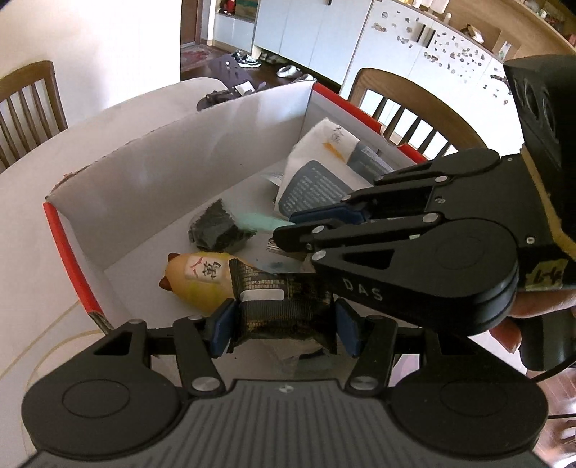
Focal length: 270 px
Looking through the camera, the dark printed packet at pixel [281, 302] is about 13.0 centimetres away.
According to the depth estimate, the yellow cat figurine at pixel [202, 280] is 18.3 centimetres from the camera.
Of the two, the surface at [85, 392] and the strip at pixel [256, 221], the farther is the strip at pixel [256, 221].
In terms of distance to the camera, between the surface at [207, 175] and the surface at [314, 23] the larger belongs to the surface at [314, 23].
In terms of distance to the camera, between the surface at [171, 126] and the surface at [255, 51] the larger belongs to the surface at [255, 51].
